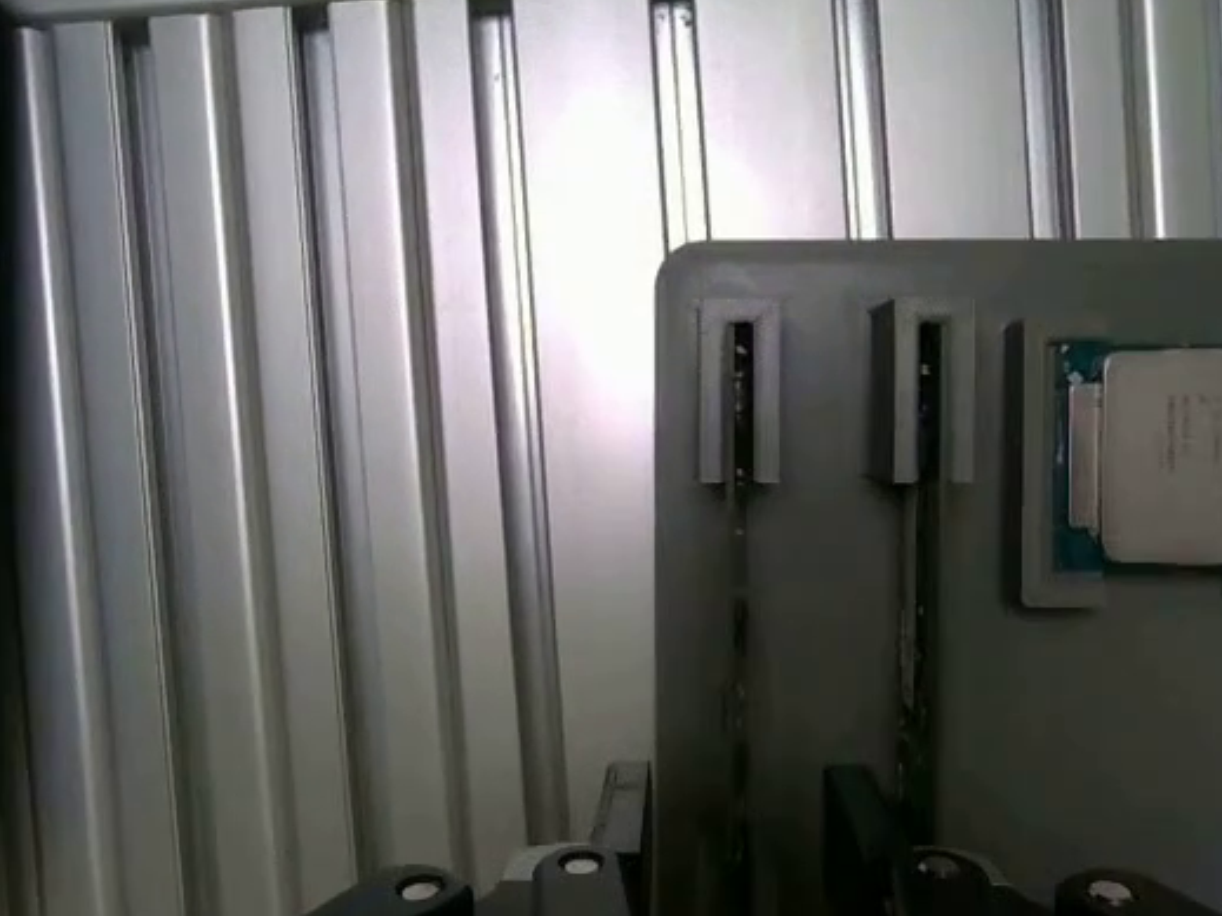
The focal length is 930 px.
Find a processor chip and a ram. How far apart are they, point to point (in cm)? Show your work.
Processor chip: at (1194, 455), depth ≈ 17.9 cm
Ram: at (738, 575), depth ≈ 19.0 cm
Offset in the image plane ≈ 9.2 cm
Depth offset = 19.0 − 17.9 = 1.1 cm
Total distance = √(offset in the image plane² + depth offset²) = √(9.2² + 1.1²) = 9.3 cm
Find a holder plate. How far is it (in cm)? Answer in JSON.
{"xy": [1093, 761], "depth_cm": 19.5}
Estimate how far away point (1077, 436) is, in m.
0.181
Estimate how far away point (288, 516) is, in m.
0.207
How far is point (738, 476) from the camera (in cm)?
17.7
